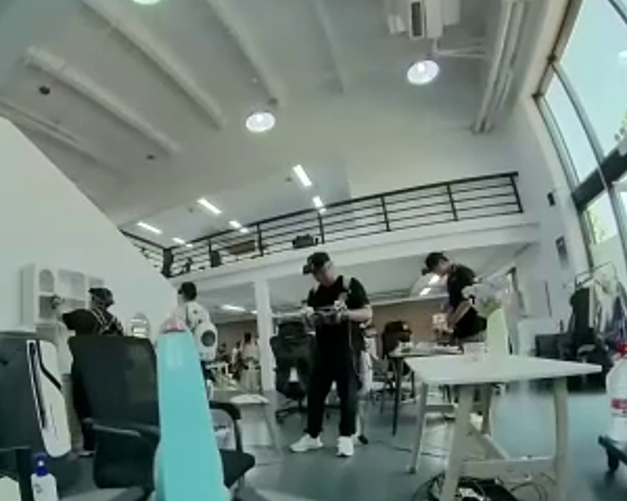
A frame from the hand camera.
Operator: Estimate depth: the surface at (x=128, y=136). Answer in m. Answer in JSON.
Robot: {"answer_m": 6.054}
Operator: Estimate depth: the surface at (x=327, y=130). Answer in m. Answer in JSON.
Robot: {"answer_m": 6.549}
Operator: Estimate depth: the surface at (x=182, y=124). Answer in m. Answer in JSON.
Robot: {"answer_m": 6.430}
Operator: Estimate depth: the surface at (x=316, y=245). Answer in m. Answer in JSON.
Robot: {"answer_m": 6.299}
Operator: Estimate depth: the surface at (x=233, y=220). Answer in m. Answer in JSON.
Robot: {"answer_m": 7.426}
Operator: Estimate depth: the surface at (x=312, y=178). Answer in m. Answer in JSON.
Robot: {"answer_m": 6.969}
